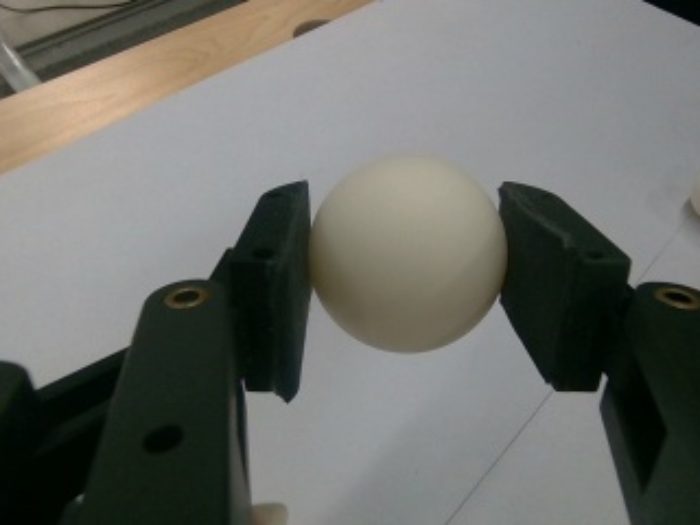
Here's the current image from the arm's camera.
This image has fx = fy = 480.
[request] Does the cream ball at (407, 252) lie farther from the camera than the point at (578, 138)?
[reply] No.
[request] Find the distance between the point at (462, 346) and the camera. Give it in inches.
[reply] 9.0 inches from the camera.
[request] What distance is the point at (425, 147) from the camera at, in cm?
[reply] The depth is 30.8 centimetres.
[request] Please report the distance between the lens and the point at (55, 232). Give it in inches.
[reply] 10.3 inches, roughly.
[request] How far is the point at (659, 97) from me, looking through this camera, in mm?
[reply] Estimated at 351 millimetres.
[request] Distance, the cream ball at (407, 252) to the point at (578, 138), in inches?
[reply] ~11.0 inches
